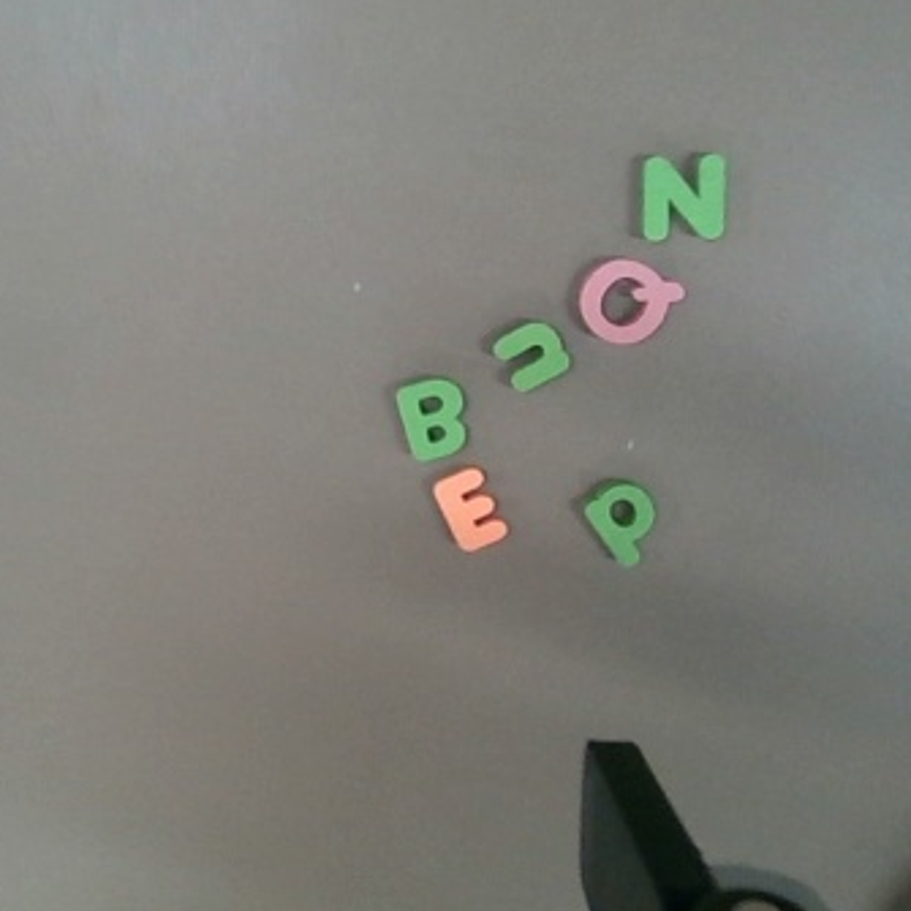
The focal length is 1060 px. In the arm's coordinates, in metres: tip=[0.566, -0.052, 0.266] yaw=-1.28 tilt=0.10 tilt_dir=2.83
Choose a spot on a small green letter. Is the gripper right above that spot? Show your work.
Small green letter: at (428, 403)
Where the gripper would land: (352, 437)
Gap right in the picture ~ 0.030 m
Gap up in the picture ~ 0.014 m
Picture right, in the arm's axes = (cos(yaw), sin(yaw)) = (cos(-1.28), sin(-1.28)) = (0.287, -0.958)
Picture up, in the arm's axes = (-sin(yaw), cos(yaw)) = (0.958, 0.287)
Move = gap right * picture right + gap up * picture up = 0.030 * (0.287, -0.958) + 0.014 * (0.958, 0.287) = (0.022, -0.025) m
Target = tip + move = (0.566, -0.052) + (0.022, -0.025) = (0.588, -0.077) m
Length of the move = sqrt(0.022**2 + (-0.025)**2) = 0.033 m
Lined up (within 0.02 m)? 0.033 >= 0.02, so no
